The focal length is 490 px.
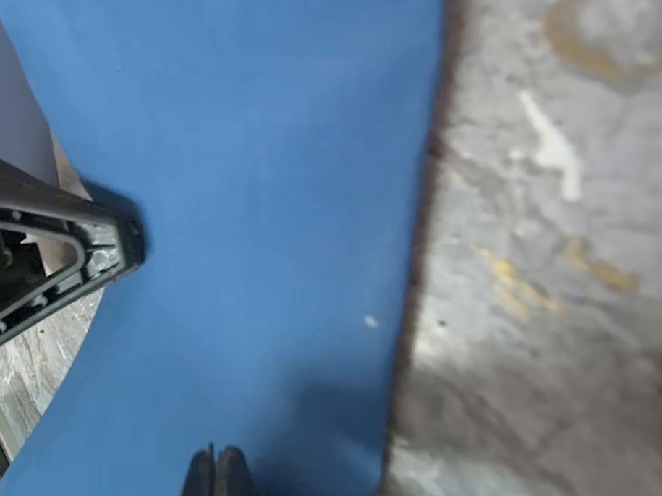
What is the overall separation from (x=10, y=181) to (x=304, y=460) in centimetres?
10.1

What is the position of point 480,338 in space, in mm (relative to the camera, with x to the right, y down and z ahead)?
(20, 11, 75)

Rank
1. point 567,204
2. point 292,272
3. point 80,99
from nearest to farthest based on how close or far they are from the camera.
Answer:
point 567,204
point 292,272
point 80,99

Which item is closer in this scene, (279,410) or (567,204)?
(567,204)

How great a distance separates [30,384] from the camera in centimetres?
25.6

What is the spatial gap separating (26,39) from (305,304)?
0.095 m

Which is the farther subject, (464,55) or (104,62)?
(104,62)

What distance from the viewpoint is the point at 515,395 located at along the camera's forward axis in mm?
74

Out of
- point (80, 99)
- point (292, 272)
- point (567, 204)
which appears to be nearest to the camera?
point (567, 204)

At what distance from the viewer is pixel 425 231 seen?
0.075 metres

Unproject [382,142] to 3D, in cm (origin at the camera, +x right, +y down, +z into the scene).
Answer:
(0.7, -1.4, 7.1)

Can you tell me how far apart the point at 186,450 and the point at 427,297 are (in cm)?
7.6

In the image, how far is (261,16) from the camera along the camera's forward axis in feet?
0.220

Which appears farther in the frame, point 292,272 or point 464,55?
point 292,272

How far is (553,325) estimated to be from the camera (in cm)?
6.9

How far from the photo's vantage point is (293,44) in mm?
68

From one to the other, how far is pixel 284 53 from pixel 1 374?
1.151ft

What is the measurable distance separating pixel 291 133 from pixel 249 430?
0.063 meters

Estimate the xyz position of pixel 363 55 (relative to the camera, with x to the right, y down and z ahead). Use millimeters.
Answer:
(4, -24, 66)

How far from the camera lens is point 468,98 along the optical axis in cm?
6.7

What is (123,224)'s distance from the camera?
11.9 centimetres

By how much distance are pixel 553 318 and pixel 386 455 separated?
39 mm

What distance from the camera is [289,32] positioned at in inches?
2.63
